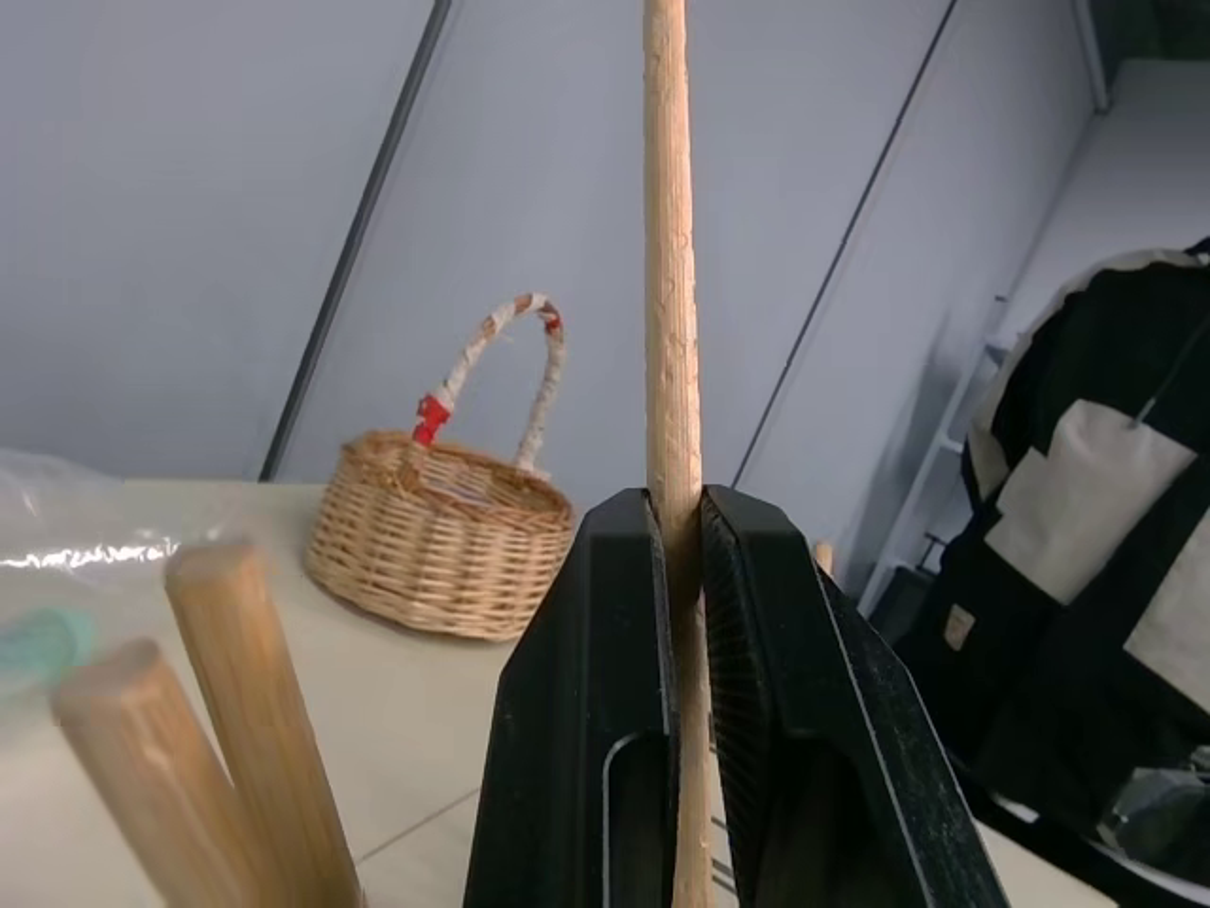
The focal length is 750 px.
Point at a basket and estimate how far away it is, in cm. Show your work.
Position in the image: (439, 538)
Endpoints: (404, 624), (535, 296)
Size in pixels = sqrt((535 - 404)^2 + (624 - 296)^2) = 353 px
Real size: about 25.0 cm
Depth = focal length * real size / size in pixels = 750 * 25.0 / 353 = 53.1 cm
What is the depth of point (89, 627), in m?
0.339
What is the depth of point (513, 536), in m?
0.519
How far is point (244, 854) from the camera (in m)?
0.082
